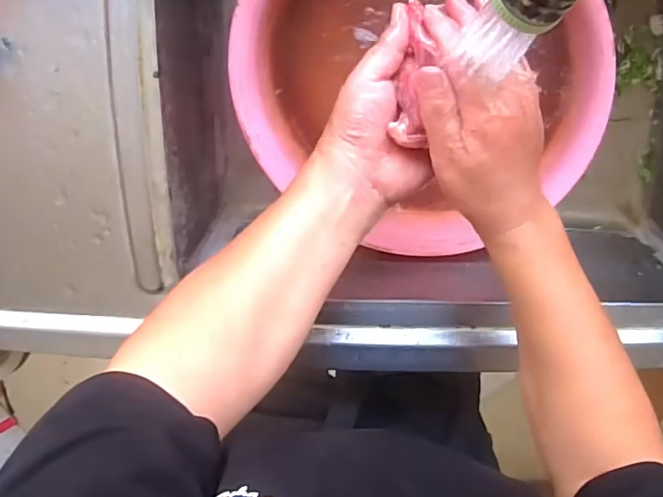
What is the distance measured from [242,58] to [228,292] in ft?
0.770

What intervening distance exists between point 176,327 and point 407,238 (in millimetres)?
282

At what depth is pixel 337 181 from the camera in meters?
0.377

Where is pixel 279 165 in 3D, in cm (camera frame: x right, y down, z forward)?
(-4.7, -7.6, 52.4)

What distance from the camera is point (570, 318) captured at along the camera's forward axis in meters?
0.351

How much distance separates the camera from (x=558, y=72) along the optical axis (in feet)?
1.702

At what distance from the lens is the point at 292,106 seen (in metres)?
0.556

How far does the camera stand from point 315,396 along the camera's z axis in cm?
55.7

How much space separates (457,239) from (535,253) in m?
0.188

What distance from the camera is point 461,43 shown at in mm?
331

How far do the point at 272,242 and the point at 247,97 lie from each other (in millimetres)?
187

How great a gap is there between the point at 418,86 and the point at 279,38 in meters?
0.220

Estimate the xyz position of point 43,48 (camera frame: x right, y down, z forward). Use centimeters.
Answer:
(-22.3, -16.0, 39.0)

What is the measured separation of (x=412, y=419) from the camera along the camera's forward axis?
1.839 feet

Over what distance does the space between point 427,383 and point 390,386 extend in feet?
0.178

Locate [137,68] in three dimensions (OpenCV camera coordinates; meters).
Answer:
(-0.143, -0.136, 0.396)

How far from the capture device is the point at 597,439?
13.39 inches

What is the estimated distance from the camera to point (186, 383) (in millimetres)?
327
